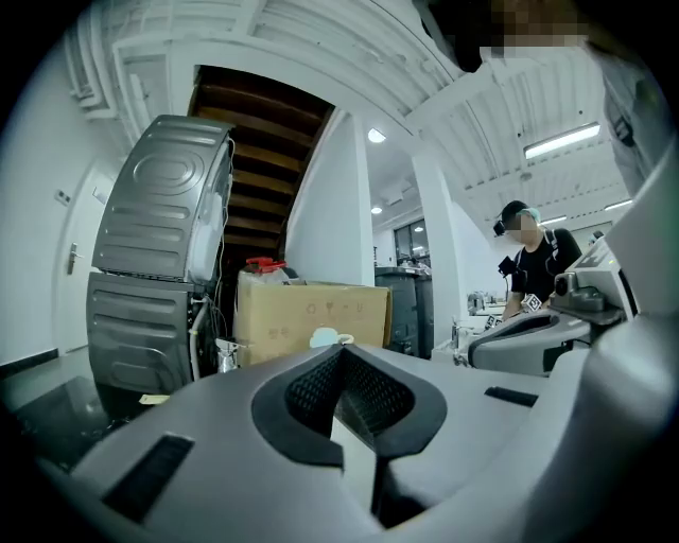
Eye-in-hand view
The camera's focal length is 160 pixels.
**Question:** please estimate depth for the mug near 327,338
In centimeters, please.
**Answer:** 39.6 centimeters from the camera.

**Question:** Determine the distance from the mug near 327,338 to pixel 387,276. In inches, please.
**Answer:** approx 33.7 inches

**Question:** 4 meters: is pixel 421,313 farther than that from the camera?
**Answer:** no

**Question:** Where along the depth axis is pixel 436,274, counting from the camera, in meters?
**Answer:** The camera is 1.317 meters from pixel 436,274.

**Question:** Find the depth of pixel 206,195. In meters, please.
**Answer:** It's about 0.564 meters away.

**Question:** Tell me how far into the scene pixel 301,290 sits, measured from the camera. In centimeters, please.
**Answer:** It's about 44.6 centimeters away.

